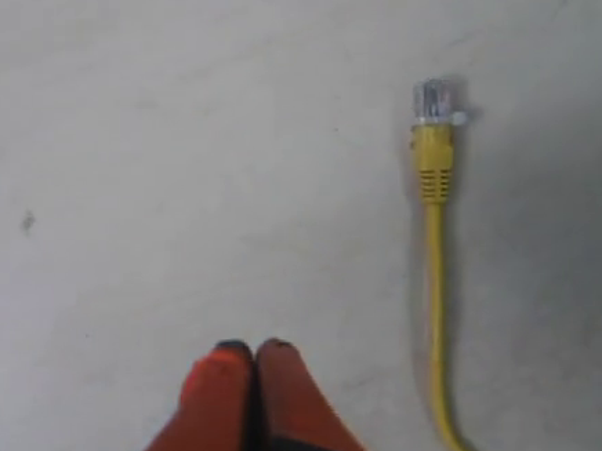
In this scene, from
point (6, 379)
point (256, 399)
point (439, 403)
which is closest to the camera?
point (256, 399)

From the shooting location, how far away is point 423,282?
0.23m

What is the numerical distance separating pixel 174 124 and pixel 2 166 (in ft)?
0.18

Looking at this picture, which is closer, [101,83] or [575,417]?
[101,83]

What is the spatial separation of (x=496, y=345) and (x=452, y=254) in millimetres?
33

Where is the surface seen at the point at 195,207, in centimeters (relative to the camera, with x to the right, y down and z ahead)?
(-3.4, -0.6, 21.8)

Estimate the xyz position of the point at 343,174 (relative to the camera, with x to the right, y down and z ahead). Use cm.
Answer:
(1.4, -1.7, 22.7)

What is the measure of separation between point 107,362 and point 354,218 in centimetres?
9.2

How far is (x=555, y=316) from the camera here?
9.31 inches

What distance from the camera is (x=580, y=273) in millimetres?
238

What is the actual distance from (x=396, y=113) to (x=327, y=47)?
0.105ft

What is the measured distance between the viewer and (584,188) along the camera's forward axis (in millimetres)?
240

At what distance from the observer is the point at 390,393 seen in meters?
0.23

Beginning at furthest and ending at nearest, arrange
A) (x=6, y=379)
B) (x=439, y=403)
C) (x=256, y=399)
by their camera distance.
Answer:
(x=439, y=403) > (x=6, y=379) > (x=256, y=399)

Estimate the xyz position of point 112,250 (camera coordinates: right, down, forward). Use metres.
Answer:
(-0.060, 0.008, 0.213)

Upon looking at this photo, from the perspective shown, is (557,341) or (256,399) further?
(557,341)

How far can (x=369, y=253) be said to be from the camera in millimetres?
227

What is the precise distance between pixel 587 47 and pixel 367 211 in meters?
0.10

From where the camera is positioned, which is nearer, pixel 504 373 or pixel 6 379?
pixel 6 379

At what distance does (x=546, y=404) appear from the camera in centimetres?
23.5

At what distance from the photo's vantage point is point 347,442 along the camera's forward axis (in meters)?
0.09

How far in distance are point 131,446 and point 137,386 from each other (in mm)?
18

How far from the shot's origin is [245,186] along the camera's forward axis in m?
0.22
